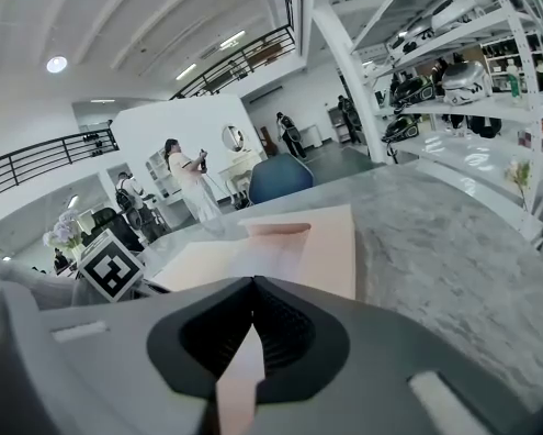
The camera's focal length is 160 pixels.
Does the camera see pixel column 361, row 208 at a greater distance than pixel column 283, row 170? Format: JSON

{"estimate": false}

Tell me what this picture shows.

A dark gripper reaches over a grey marbled table with a pale peach folder-like item on it, while several people stand in a large white room with a blue chair, shelves and an upper level with railings.

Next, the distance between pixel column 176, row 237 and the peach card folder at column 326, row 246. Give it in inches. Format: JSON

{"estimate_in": 27.9}

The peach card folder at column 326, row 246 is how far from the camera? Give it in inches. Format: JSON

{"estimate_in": 8.4}

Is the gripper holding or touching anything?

Yes, the edge of a thin, pale peach sheet or folder appears to be between its dark fingers.

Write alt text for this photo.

A wide-angle view from a gripper over a grey marbled table in a bright white room with people and shelves behind it.

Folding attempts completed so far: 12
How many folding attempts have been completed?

12 folding attempts have been completed so far.

